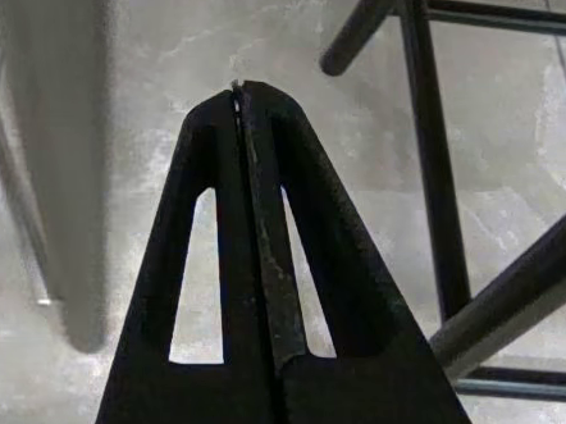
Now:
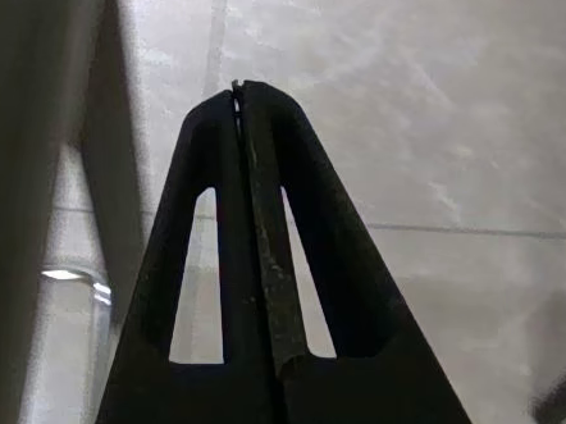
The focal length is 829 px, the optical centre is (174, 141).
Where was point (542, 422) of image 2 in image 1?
[327, 69]
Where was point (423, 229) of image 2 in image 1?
out of view
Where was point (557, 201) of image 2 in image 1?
out of view
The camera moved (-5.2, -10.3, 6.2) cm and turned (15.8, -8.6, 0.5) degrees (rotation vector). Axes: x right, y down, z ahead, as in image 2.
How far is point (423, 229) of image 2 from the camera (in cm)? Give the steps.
Same point in image 1: out of view, so can't triangulate
Depth by eye ≈ 93.4 cm
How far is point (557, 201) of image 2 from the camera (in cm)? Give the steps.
Same point in image 1: out of view, so can't triangulate
Depth by eye ≈ 95.9 cm
